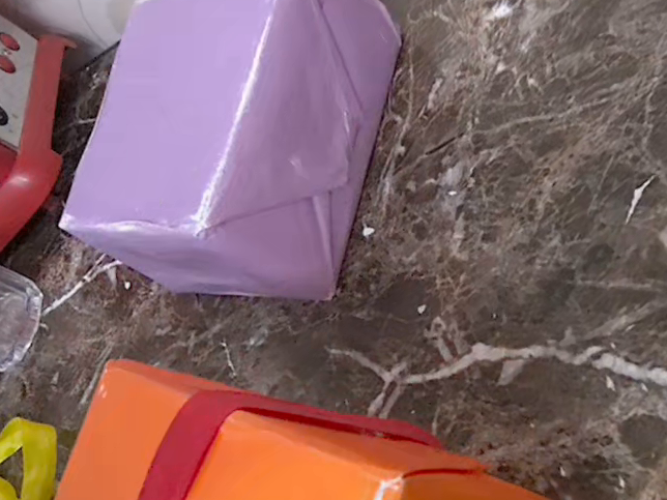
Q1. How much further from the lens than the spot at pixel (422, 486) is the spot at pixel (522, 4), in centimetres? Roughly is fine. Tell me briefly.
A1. Close to 18 cm.

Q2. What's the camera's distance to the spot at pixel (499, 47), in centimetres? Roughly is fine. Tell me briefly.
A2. About 33 cm from the camera.

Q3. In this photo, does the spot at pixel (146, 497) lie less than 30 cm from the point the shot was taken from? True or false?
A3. true

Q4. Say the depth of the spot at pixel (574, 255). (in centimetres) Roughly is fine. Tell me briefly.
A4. Its depth is about 26 cm.

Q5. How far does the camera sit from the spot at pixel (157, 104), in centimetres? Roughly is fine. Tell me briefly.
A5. 36 cm or so.

